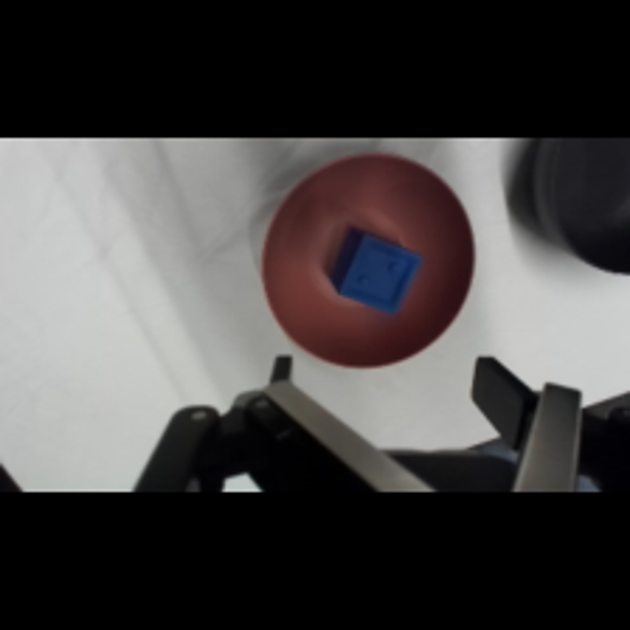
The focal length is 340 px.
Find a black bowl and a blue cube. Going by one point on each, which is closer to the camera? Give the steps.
Black bowl: pixel (580, 198), depth ≈ 32.4 cm
Blue cube: pixel (378, 271), depth ≈ 29.2 cm
Comparison: 29.2 < 32.4
Answer: blue cube
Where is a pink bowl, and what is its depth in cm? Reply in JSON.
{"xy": [302, 288], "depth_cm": 32.9}
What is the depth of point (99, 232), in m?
0.311
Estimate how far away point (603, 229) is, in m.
0.332
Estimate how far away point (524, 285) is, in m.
0.350
